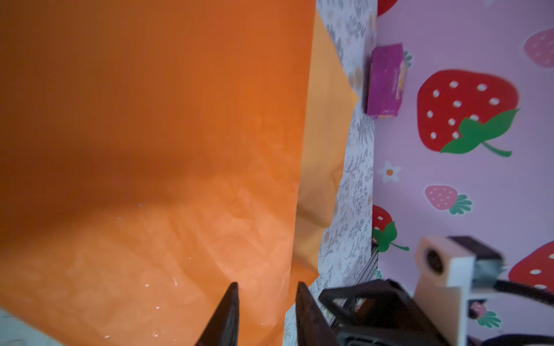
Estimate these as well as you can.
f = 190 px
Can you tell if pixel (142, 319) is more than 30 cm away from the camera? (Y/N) N.
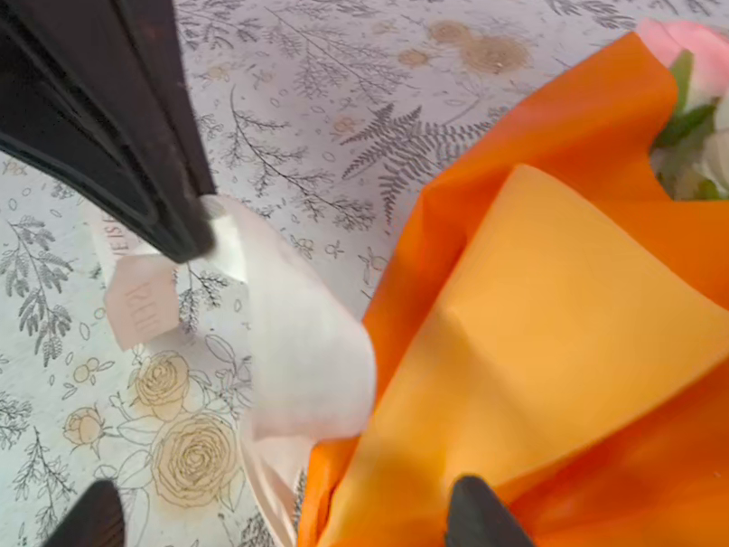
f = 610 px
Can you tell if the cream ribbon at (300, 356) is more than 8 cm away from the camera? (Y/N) Y.
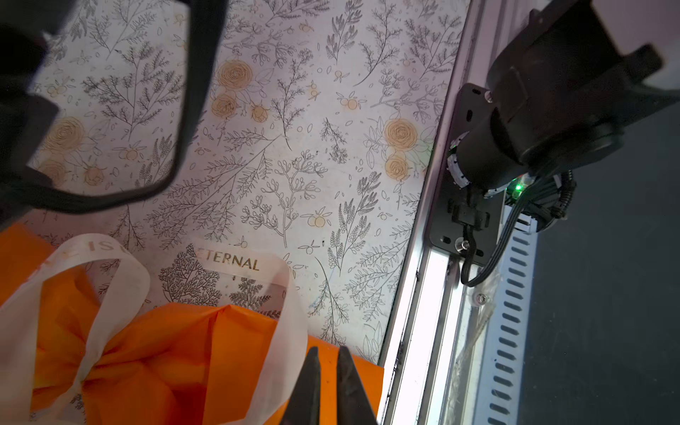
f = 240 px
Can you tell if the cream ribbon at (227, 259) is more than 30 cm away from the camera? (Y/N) N.
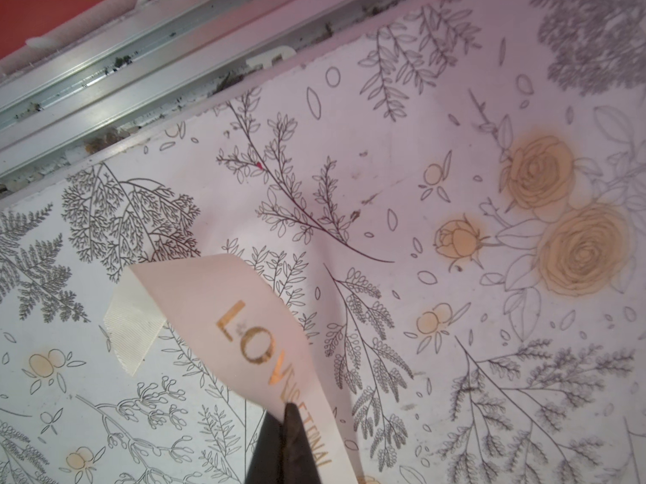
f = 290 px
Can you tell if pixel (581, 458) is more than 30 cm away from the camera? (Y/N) N.
